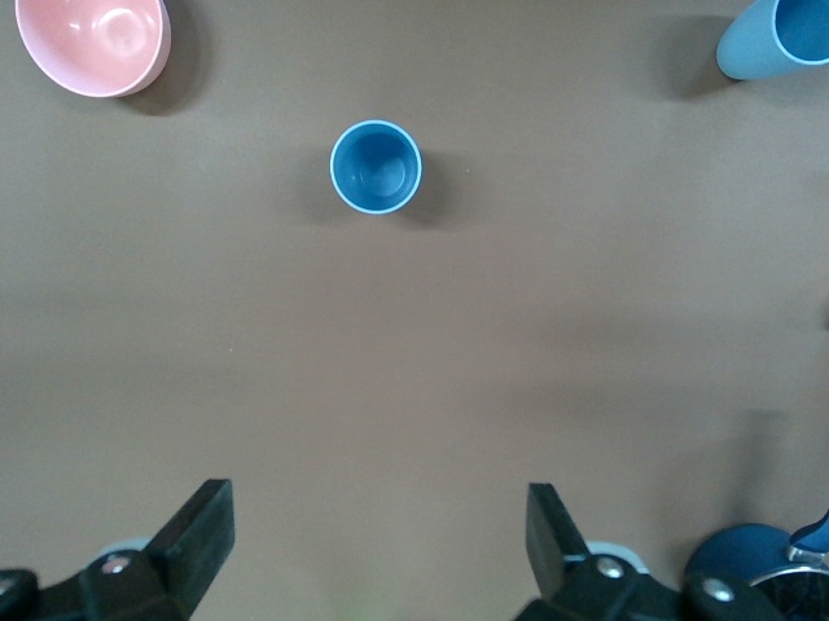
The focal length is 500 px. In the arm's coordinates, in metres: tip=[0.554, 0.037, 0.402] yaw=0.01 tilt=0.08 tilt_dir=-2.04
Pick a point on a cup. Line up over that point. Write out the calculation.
Cup: at (376, 158)
Where the gripper would land: (418, 297)
Offset right in the image ≈ -0.043 m
Offset up in the image ≈ 0.149 m
Image right, in the arm's axes = (cos(yaw), sin(yaw)) = (cos(0.01), sin(0.01)) = (1.000, 0.010)
Image up, in the arm's axes = (-sin(yaw), cos(yaw)) = (-0.010, 1.000)
Move = offset right · image right + offset up · image up = -0.043 · (1.000, 0.010) + 0.149 · (-0.010, 1.000) = (-0.044, 0.149) m
Goal = tip + move = (0.554, 0.037) + (-0.044, 0.149) = (0.510, 0.186) m
Length of the move = √((-0.044)² + 0.149²) = 0.155 m
Lined up already (within 0.02 m)? 0.155 ≥ 0.02, so no
